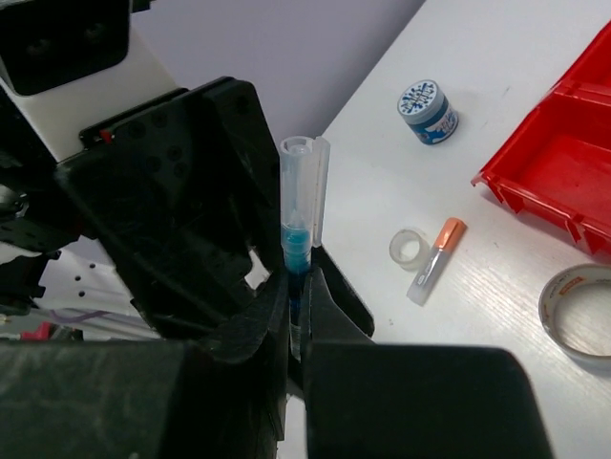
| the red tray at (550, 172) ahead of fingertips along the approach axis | 24.7 cm. |
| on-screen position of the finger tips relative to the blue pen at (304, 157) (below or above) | Below. |
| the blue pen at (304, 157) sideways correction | 0.3 cm to the right. |
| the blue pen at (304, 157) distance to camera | 10.4 cm. |
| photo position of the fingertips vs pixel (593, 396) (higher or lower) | Higher. |
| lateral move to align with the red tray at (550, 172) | 28.0 cm to the right. |
